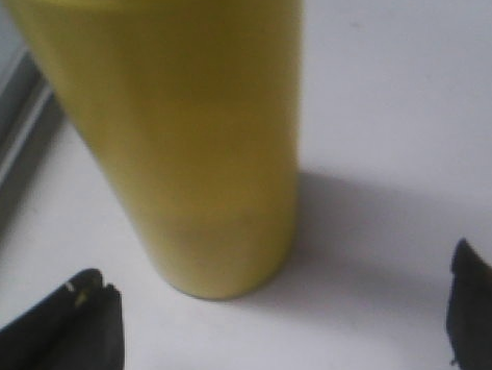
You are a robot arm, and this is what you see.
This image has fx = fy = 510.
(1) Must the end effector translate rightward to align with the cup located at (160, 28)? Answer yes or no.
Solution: no
